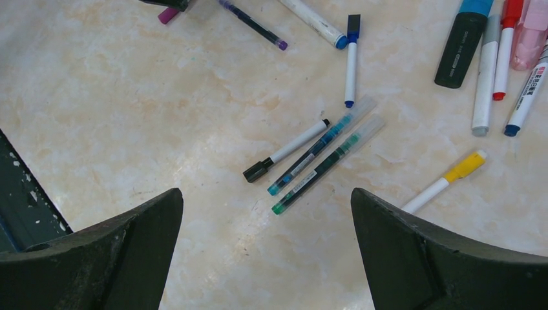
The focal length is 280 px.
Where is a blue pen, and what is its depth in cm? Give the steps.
Position in the image: (362, 108)
Edge pixels: (268, 191), (371, 99)
Size in pixels = √((371 − 268)² + (191 − 99)²) = 138 px
Real size ≈ 14.2 cm
Distance = focal length × real size / size in pixels = 280 × 14.2 / 138 = 28.8 cm
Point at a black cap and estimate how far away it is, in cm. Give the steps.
Position in the image: (257, 170)
Edge pixels: (245, 178), (272, 160)
Size in pixels = √((272 − 245)² + (178 − 160)²) = 32 px
Real size ≈ 3.4 cm
Distance = focal length × real size / size in pixels = 280 × 3.4 / 32 = 29.8 cm
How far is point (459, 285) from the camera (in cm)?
6.5
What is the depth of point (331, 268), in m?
0.267
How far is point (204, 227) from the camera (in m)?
0.304
